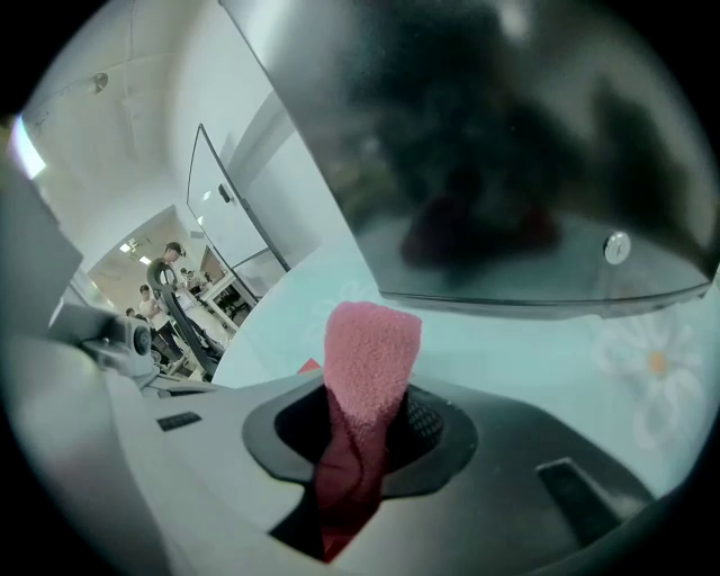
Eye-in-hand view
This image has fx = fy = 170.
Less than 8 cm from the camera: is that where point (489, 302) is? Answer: no
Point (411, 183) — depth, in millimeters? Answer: 97
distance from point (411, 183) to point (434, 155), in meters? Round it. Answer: 0.02
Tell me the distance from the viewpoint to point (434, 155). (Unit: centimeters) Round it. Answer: 8
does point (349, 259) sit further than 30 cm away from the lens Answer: yes
